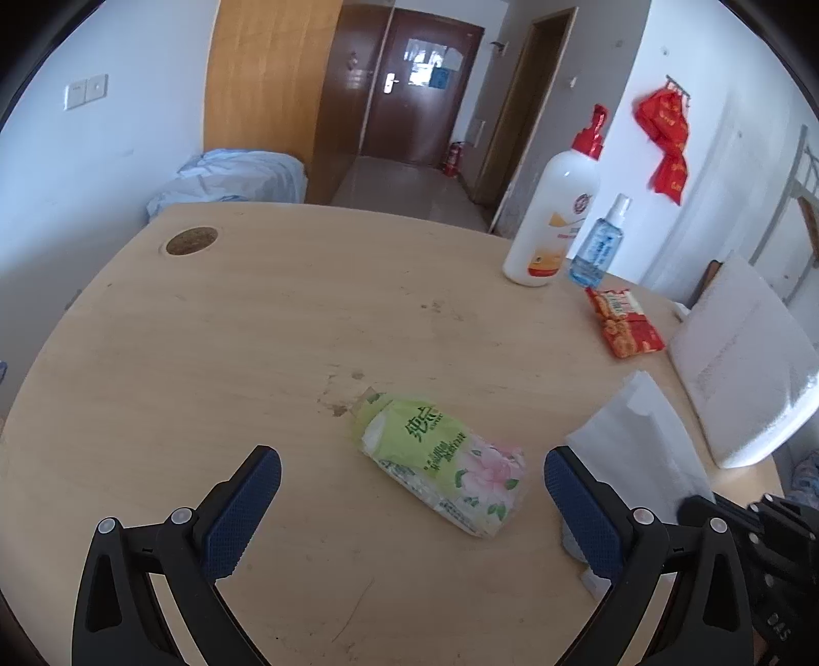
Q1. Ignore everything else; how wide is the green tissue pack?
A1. 1.6 inches or so.

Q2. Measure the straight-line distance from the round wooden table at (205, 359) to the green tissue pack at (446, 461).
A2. Close to 6.0 inches.

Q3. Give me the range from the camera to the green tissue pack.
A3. About 5.2 inches.

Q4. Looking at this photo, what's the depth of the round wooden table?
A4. Roughly 6.5 inches from the viewpoint.

